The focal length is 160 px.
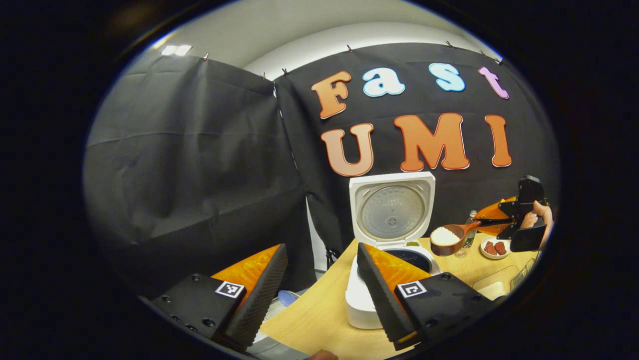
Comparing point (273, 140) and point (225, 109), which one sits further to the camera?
point (273, 140)

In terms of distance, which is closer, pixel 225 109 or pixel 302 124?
pixel 225 109

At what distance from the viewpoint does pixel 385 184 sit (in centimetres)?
38.6

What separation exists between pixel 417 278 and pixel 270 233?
844mm

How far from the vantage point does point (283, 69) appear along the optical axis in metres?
1.004

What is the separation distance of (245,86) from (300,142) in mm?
582

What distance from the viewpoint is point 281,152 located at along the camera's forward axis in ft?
3.276

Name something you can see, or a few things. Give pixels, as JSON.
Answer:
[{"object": "rice cooker", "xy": [369, 300]}, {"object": "wooden spoon", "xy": [452, 237]}]

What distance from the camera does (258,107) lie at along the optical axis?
863mm

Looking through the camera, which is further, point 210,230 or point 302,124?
point 302,124

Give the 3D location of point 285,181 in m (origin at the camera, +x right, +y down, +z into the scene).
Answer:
(-0.207, 0.006, 0.984)

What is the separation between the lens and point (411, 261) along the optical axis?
0.370 m

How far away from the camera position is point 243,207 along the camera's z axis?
0.669 metres

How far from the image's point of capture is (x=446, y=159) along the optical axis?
555 mm

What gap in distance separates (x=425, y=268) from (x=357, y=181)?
33.9cm

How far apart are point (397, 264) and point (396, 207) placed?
1.128 ft

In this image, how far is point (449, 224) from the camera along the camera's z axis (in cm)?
58.9

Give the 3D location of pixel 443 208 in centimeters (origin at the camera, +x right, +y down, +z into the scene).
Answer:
(61.6, 15.3, 60.3)
